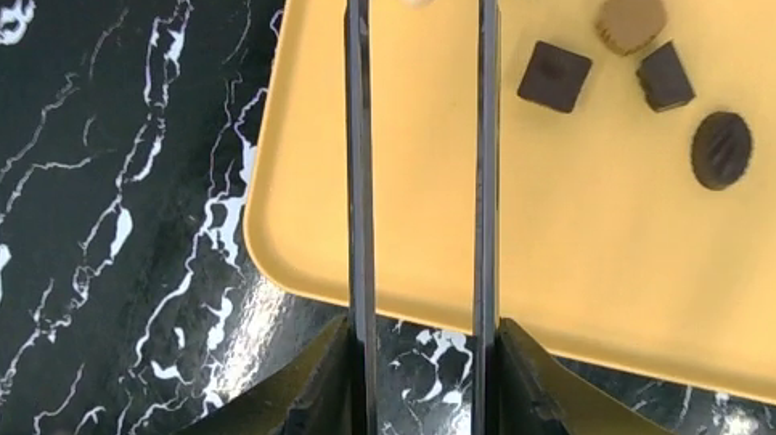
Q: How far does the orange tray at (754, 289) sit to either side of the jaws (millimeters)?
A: Something like 156 millimeters to the right.
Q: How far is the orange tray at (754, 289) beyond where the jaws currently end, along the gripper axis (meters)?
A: Roughly 0.095 meters.
